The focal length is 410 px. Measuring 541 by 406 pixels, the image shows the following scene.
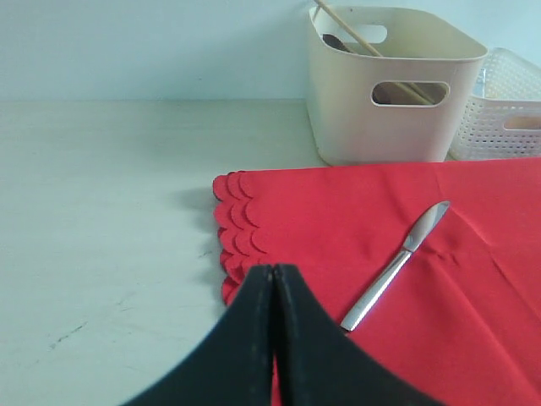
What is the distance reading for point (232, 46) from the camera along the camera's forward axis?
618 millimetres

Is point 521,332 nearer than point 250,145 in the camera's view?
Yes

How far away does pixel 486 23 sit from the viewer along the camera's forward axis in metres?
0.650

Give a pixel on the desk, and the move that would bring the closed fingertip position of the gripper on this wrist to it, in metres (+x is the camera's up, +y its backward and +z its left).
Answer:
(101, 211), offset (0.004, -0.299, 0.168)

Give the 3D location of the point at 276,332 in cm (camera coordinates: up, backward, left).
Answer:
(-3.5, -10.0, -0.2)

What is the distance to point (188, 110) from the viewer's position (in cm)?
62.7

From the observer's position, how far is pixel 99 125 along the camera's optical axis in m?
0.570

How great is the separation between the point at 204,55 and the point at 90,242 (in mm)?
348

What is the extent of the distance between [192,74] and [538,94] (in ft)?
1.591

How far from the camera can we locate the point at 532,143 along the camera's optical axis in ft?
1.675

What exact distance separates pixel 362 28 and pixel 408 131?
243mm

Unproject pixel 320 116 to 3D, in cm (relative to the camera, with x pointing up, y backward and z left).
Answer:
(7.9, -48.6, -6.1)

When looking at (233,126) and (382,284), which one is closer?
(382,284)

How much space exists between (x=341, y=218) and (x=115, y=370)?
23.6cm

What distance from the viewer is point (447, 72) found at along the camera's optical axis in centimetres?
41.3

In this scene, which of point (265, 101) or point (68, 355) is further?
point (265, 101)

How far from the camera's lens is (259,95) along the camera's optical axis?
2.193 ft

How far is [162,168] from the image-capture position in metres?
0.491
